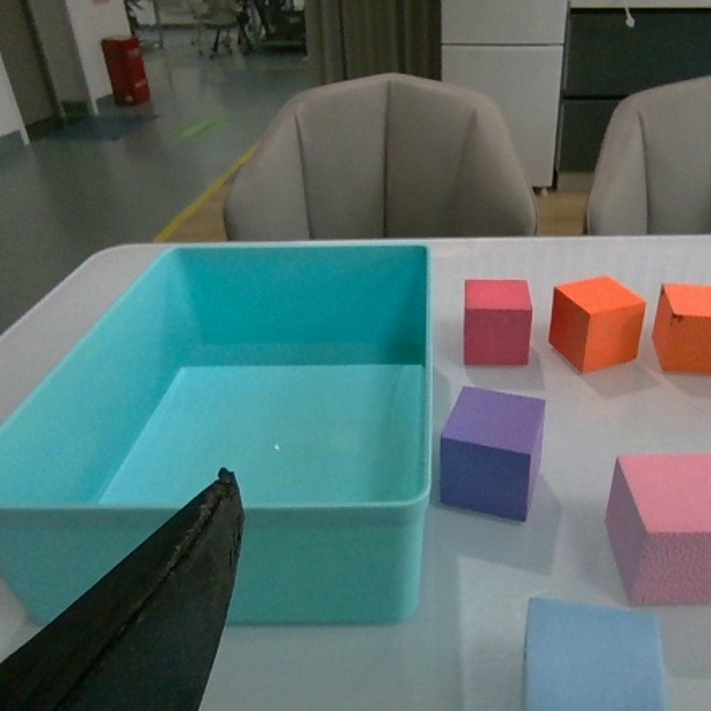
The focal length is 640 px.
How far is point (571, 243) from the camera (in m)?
0.841
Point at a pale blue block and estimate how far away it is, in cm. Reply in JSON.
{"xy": [592, 655], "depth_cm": 27.4}
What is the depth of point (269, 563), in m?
0.319
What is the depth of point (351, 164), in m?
1.008
